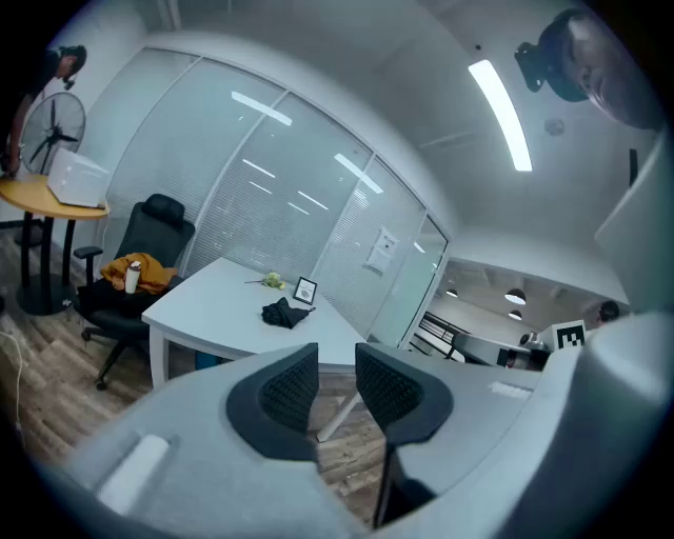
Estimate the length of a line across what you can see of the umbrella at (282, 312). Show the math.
Actual span ≈ 17.4 cm
Edge pixels: (265, 305), (300, 320)
Apparent span = sqrt((300 - 265)^2 + (320 - 305)^2) = 38 px
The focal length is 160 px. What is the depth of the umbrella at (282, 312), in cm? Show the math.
Depth = focal length * actual span / apparent span = 160 * 17.4 / 38 = 73.3 cm
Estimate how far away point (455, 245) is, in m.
2.616
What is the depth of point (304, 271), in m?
1.529
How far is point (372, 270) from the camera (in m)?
1.885
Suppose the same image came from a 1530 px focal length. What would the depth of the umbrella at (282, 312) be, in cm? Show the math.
Depth = focal length * actual span / apparent span = 1530 * 17.4 / 38 = 700.6 cm
